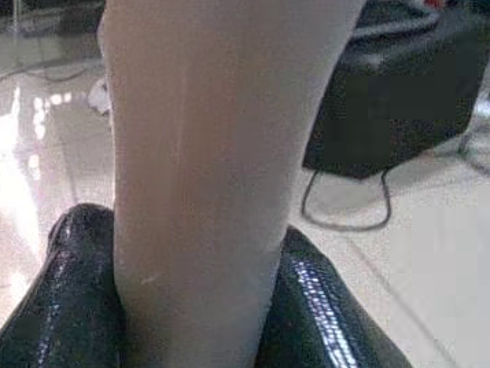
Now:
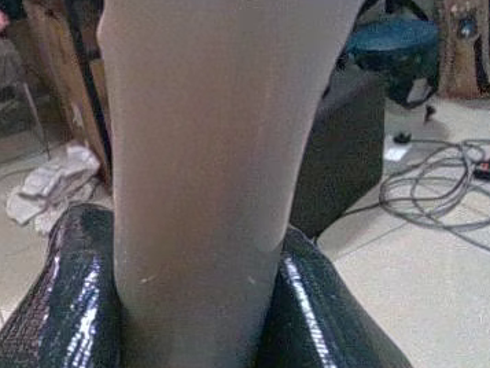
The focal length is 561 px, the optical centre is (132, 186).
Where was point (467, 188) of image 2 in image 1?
out of view
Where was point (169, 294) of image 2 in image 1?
on the gripper
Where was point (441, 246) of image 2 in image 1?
out of view
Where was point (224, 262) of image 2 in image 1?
on the gripper
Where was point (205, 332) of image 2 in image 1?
on the gripper
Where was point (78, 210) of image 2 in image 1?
on the gripper
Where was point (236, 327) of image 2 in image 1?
on the gripper
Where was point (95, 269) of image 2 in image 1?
on the gripper
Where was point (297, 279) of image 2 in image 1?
on the gripper
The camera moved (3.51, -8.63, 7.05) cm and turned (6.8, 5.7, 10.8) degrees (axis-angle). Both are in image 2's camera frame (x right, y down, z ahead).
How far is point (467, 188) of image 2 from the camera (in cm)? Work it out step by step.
In image 1: out of view, so can't triangulate
Depth ≈ 124.7 cm
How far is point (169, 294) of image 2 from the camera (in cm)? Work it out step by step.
In image 1: it moves with the camera, so can't triangulate
Depth ≈ 6.3 cm
